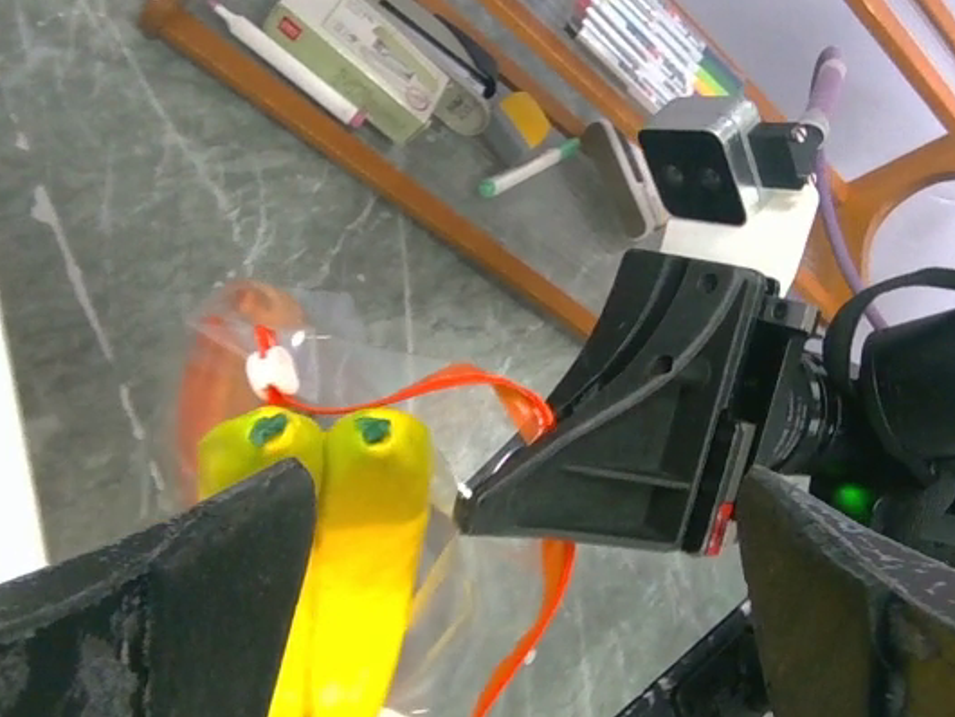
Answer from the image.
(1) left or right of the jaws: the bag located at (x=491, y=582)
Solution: left
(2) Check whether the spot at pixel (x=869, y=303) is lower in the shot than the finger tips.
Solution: Nope
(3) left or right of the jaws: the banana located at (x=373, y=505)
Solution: left
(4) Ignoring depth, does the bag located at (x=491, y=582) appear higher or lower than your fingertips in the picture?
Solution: Lower
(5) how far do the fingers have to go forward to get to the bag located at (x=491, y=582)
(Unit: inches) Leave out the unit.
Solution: 5.5
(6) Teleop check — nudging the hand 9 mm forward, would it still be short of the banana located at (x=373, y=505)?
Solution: Yep
